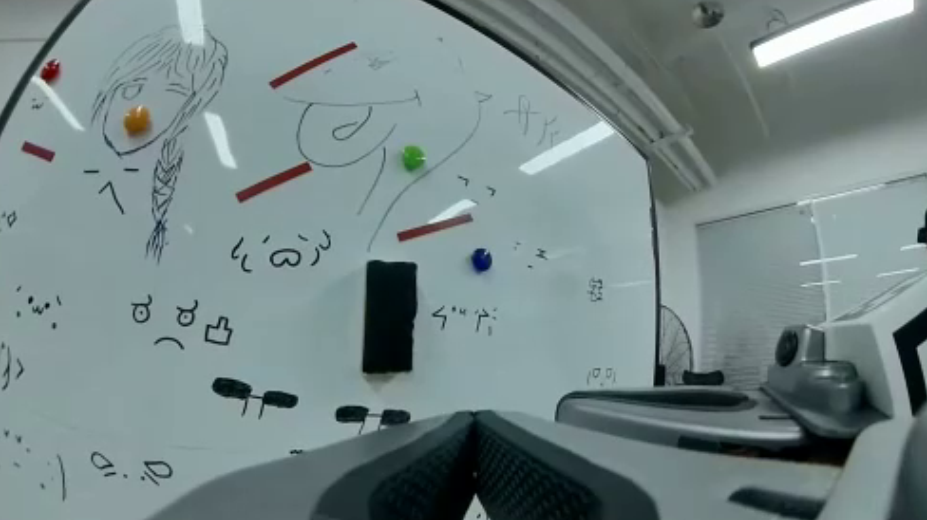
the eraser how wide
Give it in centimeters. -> 5.0
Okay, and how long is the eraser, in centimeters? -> 10.8
